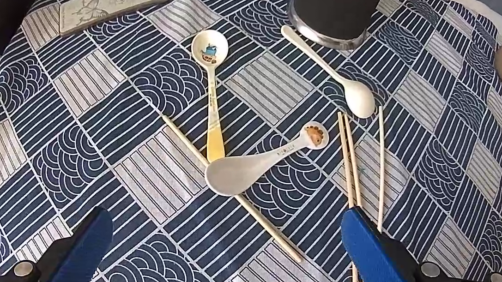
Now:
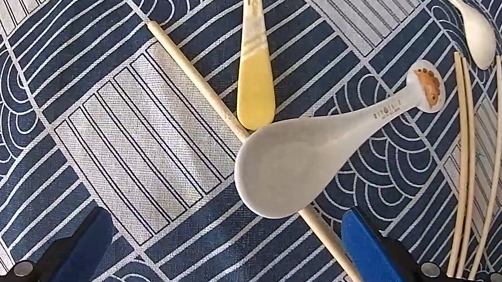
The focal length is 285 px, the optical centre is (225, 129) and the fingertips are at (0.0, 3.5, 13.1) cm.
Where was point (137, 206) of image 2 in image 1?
[159, 204]
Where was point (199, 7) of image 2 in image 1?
[187, 107]
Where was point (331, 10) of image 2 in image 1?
[255, 103]
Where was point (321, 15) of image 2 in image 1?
[249, 106]
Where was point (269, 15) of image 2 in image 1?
[221, 110]
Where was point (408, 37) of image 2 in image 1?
[303, 109]
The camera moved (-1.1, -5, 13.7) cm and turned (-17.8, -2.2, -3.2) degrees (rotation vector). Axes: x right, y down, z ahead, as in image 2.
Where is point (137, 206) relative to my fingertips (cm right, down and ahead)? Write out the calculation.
Match in image 1: (159, 204)
Lens distortion: small
Without the rotation = (159, 204) rotated by (17.8, 2.2, 3.2) degrees = (171, 110)
Parallax in y = 110 - 206 = -96 px
Pixels from centre = 110 - 129 = -19 px
Depth = (focal length · move down - pixels from centre · move ahead) / parallax = (285 · (-5) - (-19) · 13.7) / (-96) = (-1425 - (-260.3)) / (-96) = -1164.7 / (-96) = 12.1 cm
Right of the camera ≈ -4.0 cm
Down from the camera ≈ 3.5 cm
From the fingertips = (right, down, depth) - fingertips = (-4.0, 3.5, 12.1) - (0.0, 3.5, 13.1) = (-4.0, 0.0, -1.0) cm
Between the fingers? maybe
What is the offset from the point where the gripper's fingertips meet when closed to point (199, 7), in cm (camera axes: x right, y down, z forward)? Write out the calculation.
Match in image 1: (187, 107)
Lens distortion: small
Without the rotation = (187, 107) rotated by (17.8, 2.2, 3.2) degrees = (200, 11)
Parallax in y = 11 - 7 = 4 px, too small to triangulate
Depth ≈ 13.6 cm
Right of the camera ≈ -1.3 cm
Down from the camera ≈ -6.3 cm
From the fingertips = (right, down, depth) - fingertips = (-1.3, -6.3, 13.6) - (0.0, 3.5, 13.1) = (-1.3, -9.8, 0.5) cm
Between the fingers? no
